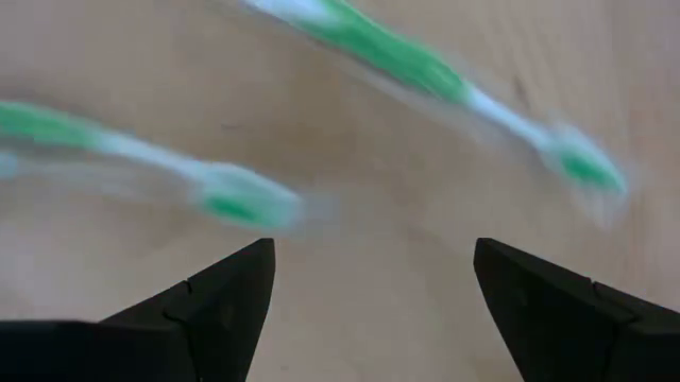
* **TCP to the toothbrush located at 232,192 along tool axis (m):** 0.020
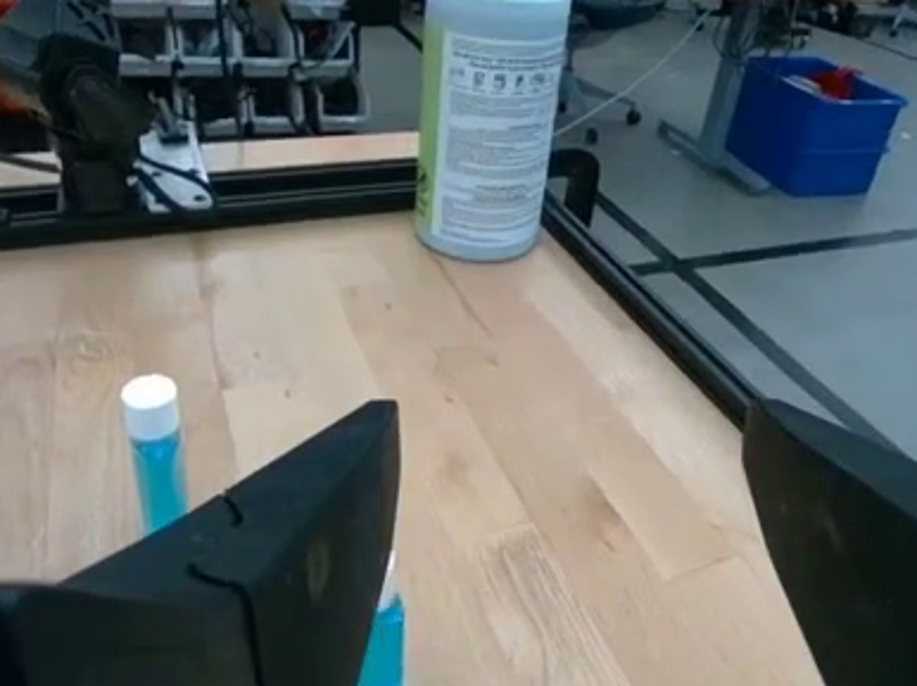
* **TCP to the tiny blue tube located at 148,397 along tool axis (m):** 0.197
